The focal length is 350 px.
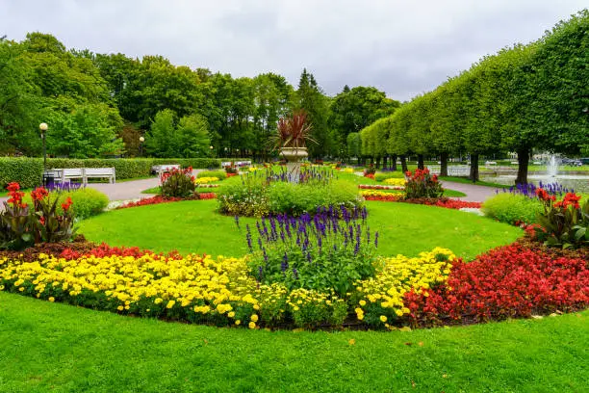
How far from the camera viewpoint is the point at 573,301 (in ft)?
13.3

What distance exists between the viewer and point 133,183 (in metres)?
22.1

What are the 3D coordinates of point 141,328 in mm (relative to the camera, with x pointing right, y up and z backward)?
(-1499, -1301, -3480)

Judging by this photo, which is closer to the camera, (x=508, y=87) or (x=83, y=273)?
(x=83, y=273)

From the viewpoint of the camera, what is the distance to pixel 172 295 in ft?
12.7

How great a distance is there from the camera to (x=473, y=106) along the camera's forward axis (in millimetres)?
19656

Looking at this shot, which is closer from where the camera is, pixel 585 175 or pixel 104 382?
pixel 104 382

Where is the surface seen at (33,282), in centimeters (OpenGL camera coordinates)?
(-318, -105, -431)

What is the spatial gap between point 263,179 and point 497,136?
522 inches

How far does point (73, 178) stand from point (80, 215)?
1485 cm

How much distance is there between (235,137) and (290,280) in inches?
2330

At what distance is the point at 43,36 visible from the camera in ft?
127

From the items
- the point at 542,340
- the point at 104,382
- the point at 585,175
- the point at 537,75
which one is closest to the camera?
the point at 104,382

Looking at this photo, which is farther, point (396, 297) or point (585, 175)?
point (585, 175)

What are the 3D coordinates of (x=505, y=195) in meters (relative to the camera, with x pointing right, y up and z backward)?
(5.70, 0.04, -9.56)

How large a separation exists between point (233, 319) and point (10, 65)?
29.2 metres

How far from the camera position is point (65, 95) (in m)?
34.1

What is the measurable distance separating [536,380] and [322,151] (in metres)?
62.1

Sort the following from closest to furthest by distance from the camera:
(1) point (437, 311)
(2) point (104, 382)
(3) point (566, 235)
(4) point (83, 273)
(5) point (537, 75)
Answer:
(2) point (104, 382), (1) point (437, 311), (4) point (83, 273), (3) point (566, 235), (5) point (537, 75)

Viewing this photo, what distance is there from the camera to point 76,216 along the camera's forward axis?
9.43 m

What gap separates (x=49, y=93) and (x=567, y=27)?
40047 millimetres

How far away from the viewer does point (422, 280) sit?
431 cm

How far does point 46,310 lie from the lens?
3.87 metres
